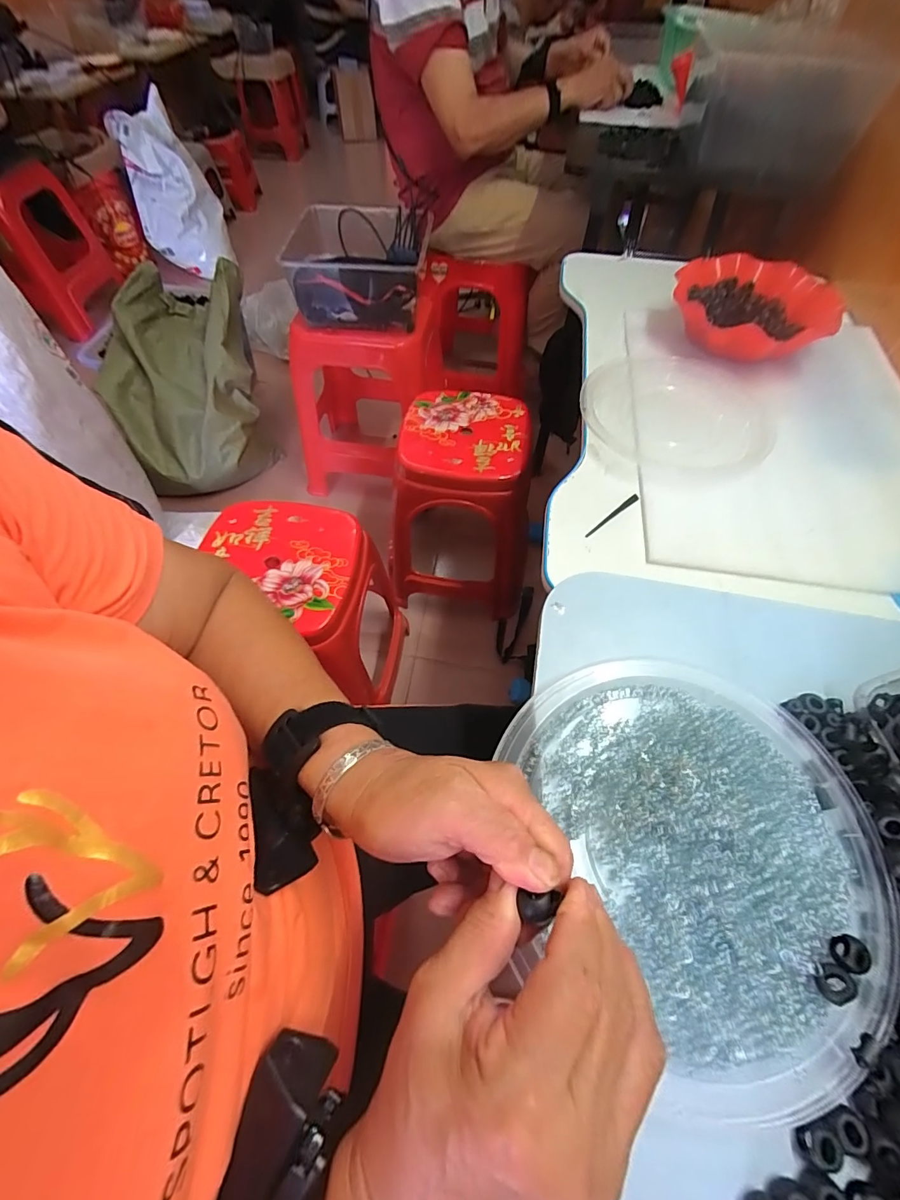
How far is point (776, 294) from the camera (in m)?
0.622
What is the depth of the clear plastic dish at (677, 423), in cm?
59.1
